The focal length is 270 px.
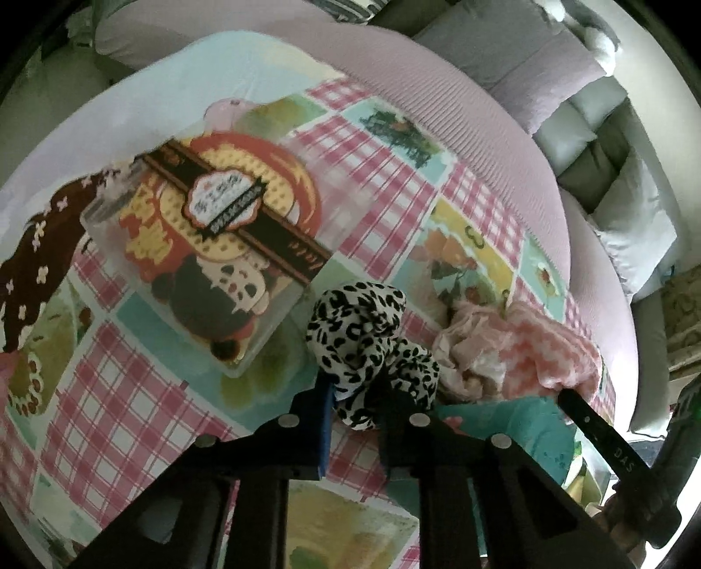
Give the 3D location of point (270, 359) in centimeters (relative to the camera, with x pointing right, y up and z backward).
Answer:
(-4.2, -3.1, -13.7)

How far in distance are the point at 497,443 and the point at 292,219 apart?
4.03 inches

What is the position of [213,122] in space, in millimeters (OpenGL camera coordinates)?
(-106, 140, -156)

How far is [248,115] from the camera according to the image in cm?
17.0

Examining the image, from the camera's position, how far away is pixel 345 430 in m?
0.141

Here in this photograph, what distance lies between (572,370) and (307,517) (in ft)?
0.664

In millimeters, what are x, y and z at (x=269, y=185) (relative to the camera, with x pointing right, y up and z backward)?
(-32, 46, -96)

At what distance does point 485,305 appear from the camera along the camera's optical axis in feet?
0.695

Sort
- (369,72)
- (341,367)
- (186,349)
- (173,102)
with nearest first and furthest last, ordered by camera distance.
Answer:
1. (341,367)
2. (186,349)
3. (173,102)
4. (369,72)

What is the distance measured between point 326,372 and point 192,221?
76 millimetres

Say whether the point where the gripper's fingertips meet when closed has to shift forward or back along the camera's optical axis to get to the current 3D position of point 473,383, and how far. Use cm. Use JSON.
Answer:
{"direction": "forward", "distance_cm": 2.5}

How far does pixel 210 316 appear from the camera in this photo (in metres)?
0.080

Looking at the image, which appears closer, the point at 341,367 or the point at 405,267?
the point at 341,367

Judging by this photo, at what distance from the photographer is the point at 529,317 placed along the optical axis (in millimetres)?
176

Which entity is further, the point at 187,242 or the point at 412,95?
the point at 412,95

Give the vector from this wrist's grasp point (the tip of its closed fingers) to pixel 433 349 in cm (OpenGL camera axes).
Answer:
(5.4, 0.4, -3.3)

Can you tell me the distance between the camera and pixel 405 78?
0.314 m

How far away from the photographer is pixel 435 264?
19.9 centimetres

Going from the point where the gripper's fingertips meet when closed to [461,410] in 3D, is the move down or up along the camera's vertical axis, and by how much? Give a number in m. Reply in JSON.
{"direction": "down", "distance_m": 0.026}

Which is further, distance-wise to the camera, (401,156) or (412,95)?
(412,95)

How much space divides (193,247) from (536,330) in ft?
0.703

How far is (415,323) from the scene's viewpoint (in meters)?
0.178

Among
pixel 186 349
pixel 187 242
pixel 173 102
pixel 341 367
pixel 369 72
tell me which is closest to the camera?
pixel 187 242

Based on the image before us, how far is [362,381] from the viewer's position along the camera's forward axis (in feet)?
0.330

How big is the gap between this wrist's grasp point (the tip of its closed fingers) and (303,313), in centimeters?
4.3

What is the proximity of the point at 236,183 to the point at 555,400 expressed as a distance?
0.252 metres

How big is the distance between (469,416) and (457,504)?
3.58 inches
